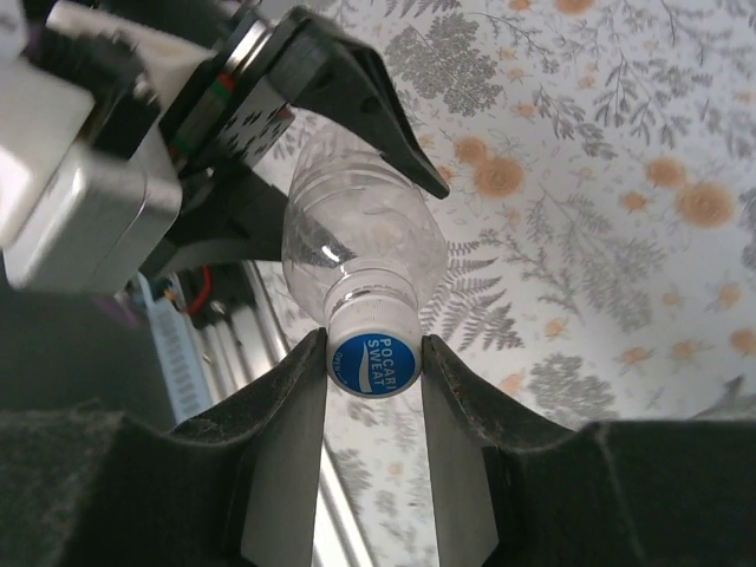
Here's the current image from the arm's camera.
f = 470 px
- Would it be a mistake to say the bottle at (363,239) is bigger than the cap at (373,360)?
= no
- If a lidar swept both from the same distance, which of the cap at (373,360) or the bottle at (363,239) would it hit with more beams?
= the bottle
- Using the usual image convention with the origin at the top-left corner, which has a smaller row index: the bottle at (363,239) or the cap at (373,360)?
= the bottle
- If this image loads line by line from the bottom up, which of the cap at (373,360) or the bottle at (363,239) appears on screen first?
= the cap
